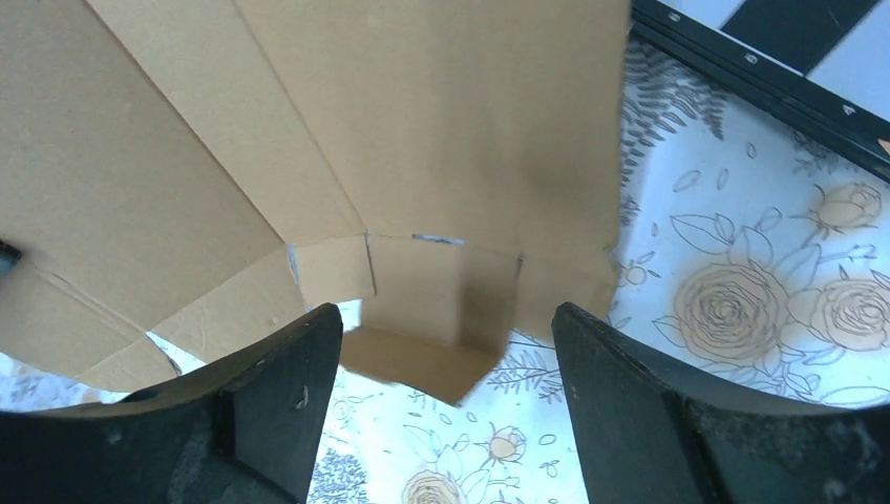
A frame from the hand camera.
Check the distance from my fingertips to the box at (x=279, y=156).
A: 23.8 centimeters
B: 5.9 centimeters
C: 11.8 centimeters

C

